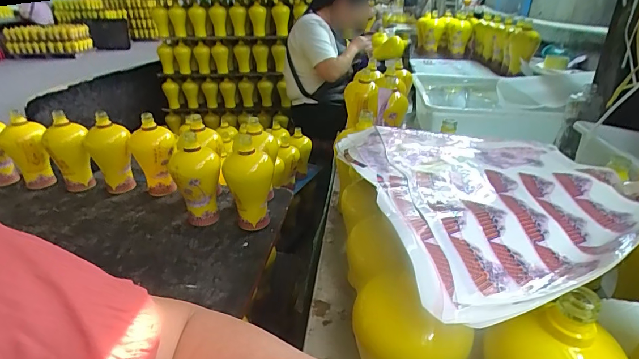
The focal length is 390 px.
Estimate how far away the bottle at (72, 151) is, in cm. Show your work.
Endpoints: (60, 109), (73, 192)
Real size ≈ 21.1 cm
Size in the image = √((73 − 60)² + (192 − 109)²) = 84 px
Depth = focal length × real size / size in the image = 390 × 21.1 / 84 = 98.0 cm
